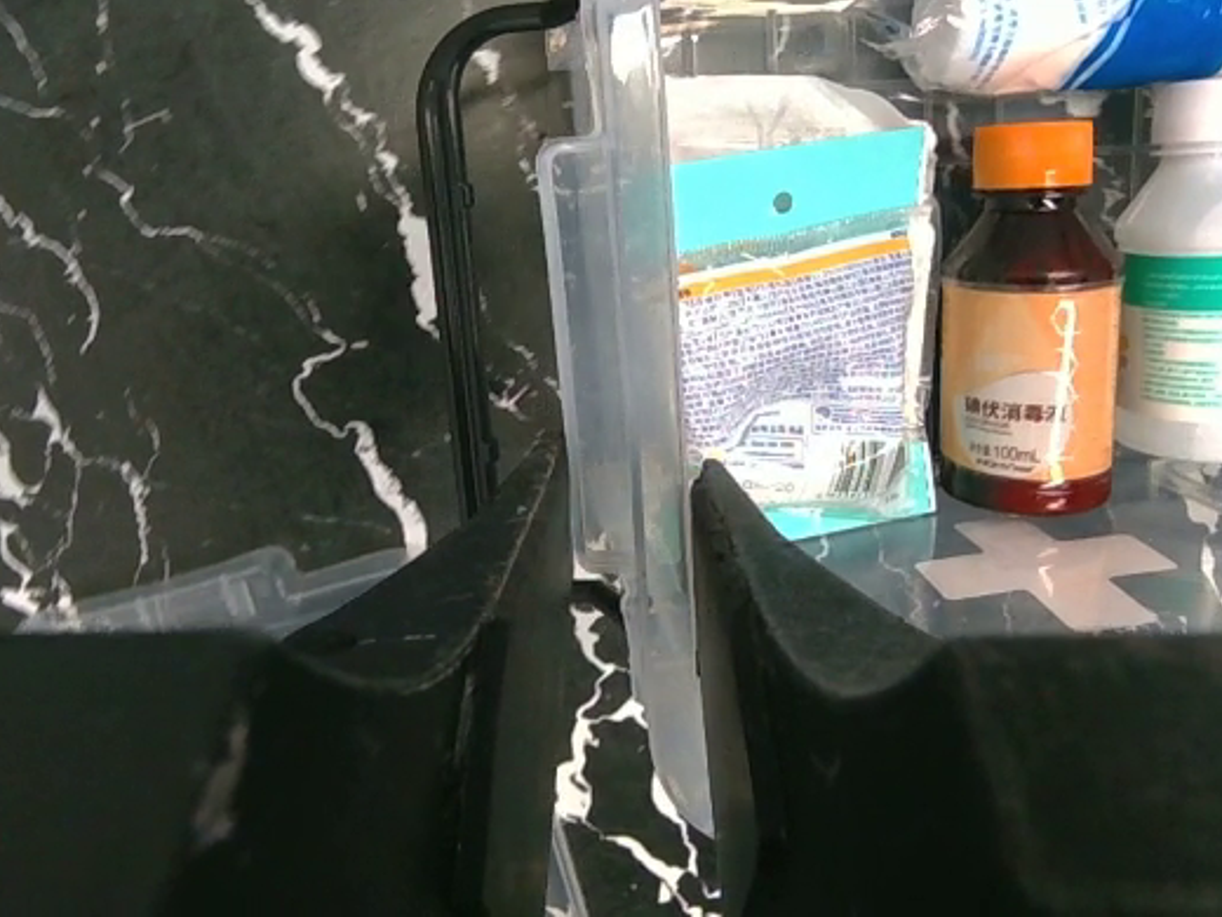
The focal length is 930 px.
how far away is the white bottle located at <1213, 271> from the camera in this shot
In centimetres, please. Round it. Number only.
22
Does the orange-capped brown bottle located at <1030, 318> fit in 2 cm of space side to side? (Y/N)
N
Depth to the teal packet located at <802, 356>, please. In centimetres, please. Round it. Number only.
22
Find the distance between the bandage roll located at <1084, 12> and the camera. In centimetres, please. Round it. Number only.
21
